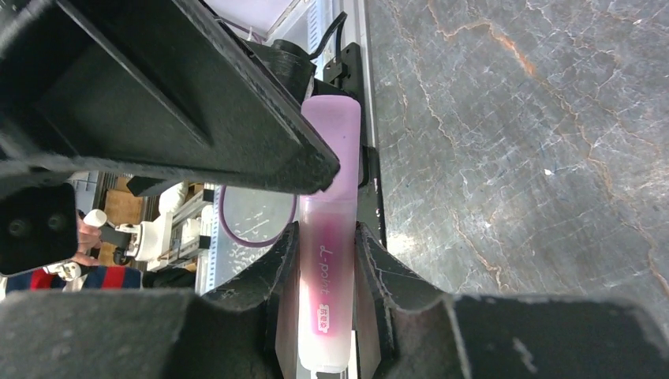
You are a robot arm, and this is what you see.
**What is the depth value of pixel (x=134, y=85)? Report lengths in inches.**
~3.7 inches.

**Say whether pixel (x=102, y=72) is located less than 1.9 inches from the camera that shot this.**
No.

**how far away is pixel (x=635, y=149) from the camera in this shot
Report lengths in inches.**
~8.1 inches.

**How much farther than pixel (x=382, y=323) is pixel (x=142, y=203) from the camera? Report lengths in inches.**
~122.6 inches.

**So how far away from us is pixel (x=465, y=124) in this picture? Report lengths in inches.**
~12.0 inches.

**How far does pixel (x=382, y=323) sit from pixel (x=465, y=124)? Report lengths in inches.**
~10.9 inches.

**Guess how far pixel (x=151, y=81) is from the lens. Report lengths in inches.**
~3.6 inches.

